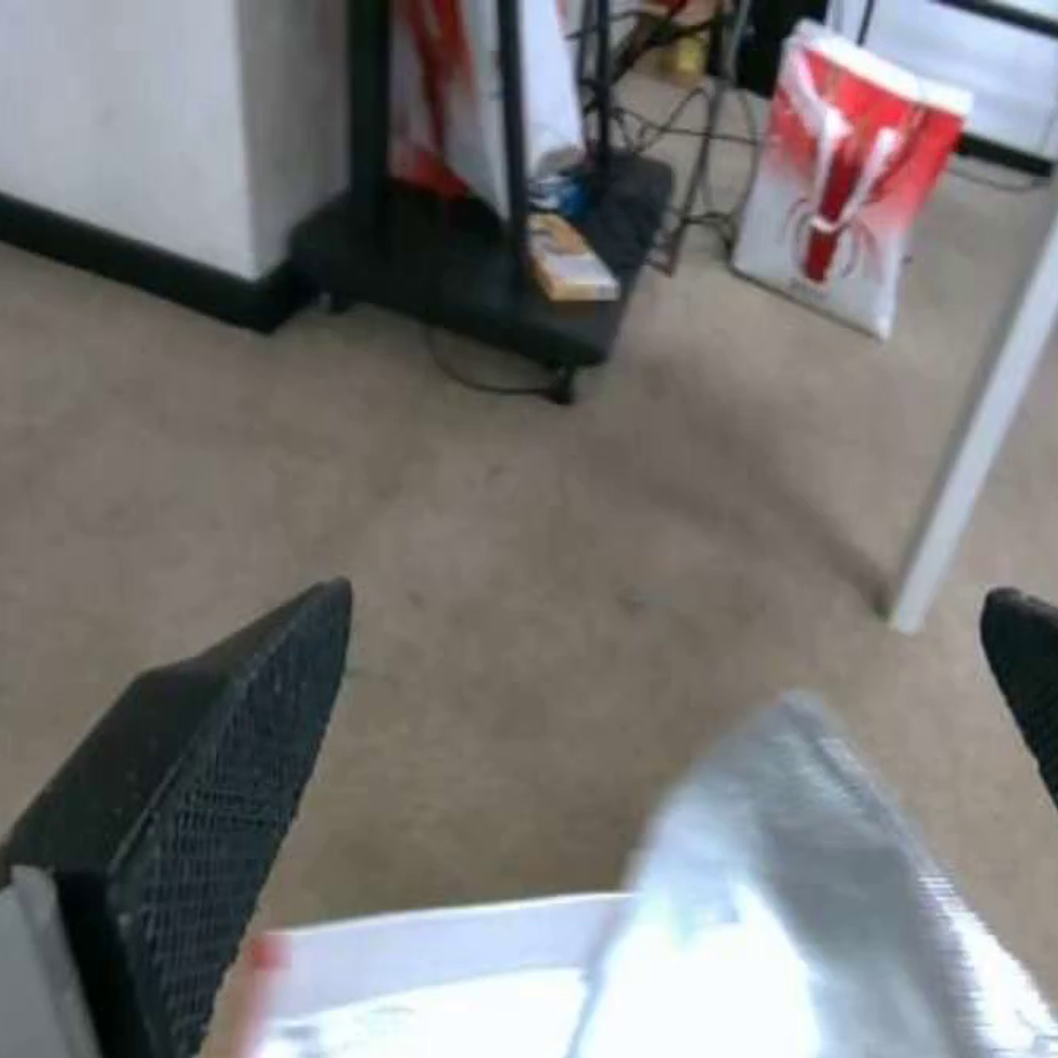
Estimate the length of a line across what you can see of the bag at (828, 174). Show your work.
True span ≈ 26.1 cm
Edges: (763, 151), (919, 206)
Span in pixels = √((919 − 763)² + (206 − 151)²) = 165 px
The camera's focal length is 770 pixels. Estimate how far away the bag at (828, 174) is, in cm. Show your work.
Distance from the camera = focal length × true span / span in pixels = 770 × 26.1 / 165 = 121.8 cm
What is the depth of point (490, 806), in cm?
58.5
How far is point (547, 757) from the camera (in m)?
0.625
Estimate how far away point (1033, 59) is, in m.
2.325
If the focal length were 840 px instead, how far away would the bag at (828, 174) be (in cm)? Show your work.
Distance from the camera = focal length × true span / span in pixels = 840 × 26.1 / 165 = 132.9 cm
